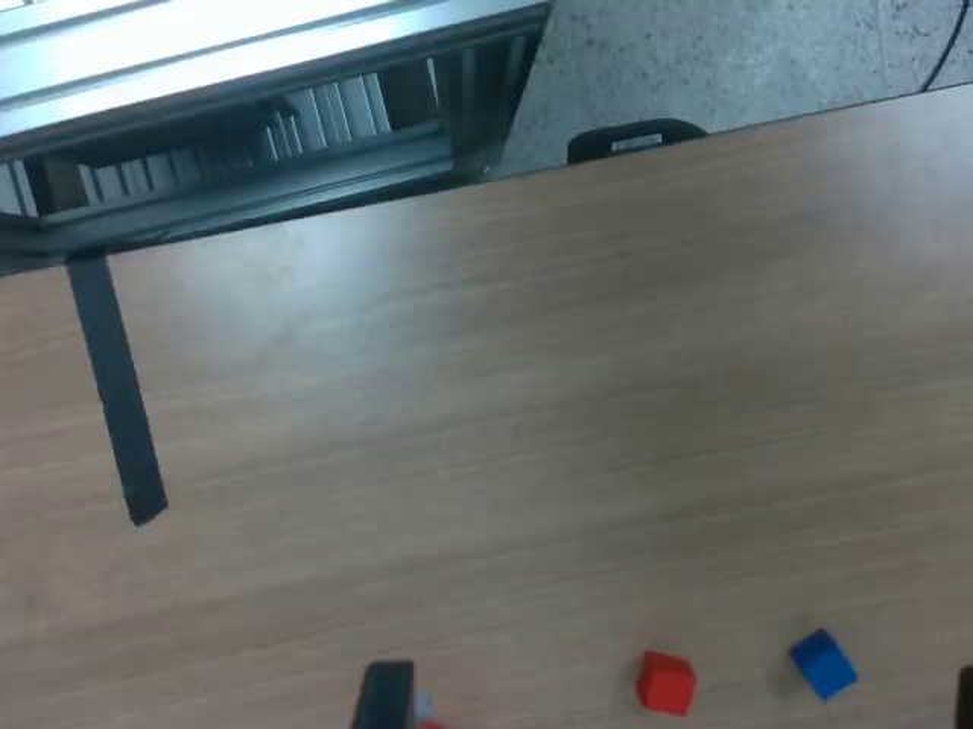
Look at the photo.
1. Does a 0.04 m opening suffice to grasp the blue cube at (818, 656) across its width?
yes
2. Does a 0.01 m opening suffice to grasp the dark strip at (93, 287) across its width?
no
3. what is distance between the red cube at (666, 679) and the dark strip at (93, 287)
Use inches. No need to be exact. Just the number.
16
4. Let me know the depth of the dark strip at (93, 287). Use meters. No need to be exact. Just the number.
0.54
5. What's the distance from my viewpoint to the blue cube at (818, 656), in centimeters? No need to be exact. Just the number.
55
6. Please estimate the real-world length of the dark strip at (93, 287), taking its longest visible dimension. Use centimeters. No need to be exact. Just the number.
16
